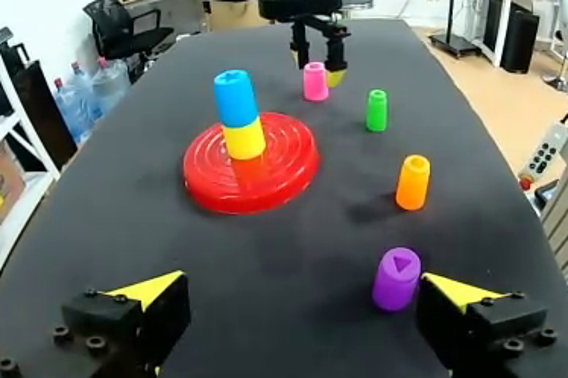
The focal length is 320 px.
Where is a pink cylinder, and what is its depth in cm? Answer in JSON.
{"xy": [316, 81], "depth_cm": 49.7}
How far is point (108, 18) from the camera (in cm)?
201.9
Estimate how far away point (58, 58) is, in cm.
179.2
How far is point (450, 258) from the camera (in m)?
0.27
